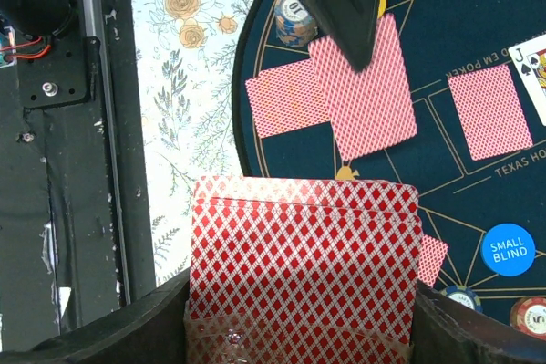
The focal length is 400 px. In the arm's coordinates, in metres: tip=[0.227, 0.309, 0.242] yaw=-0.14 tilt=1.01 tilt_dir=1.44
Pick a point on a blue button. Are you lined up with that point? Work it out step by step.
Blue button: at (509, 244)
Spot straight below the gripper: (295, 271)
Gap right in the image: about 0.196 m
Gap up in the image: about 0.026 m
Image right, in the arm's axes = (cos(yaw), sin(yaw)) = (cos(-0.14), sin(-0.14)) = (0.990, -0.140)
Image up, in the arm's axes = (-sin(yaw), cos(yaw)) = (0.140, 0.990)
Move = gap right * image right + gap up * image up = 0.196 * (0.990, -0.140) + 0.026 * (0.140, 0.990) = (0.198, -0.002) m
New position = tip + move = (0.227, 0.309) + (0.198, -0.002) = (0.425, 0.307) m
Length of the move = sqrt(0.198^2 + (-0.002)^2) = 0.198 m
Lined up (within 0.02 m)? 0.198 >= 0.02, so no
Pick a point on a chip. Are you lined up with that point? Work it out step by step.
Chip: at (536, 317)
Spot straight below the gripper: (295, 271)
Gap right in the image: about 0.212 m
Gap up in the image: about -0.042 m
Image right, in the arm's axes = (cos(yaw), sin(yaw)) = (cos(-0.14), sin(-0.14)) = (0.990, -0.140)
Image up, in the arm's axes = (-sin(yaw), cos(yaw)) = (0.140, 0.990)
Move = gap right * image right + gap up * image up = 0.212 * (0.990, -0.140) + (-0.042) * (0.140, 0.990) = (0.204, -0.071) m
New position = tip + move = (0.227, 0.309) + (0.204, -0.071) = (0.431, 0.238) m
Length of the move = sqrt(0.204^2 + (-0.071)^2) = 0.216 m
Lined up (within 0.02 m)? 0.216 >= 0.02, so no
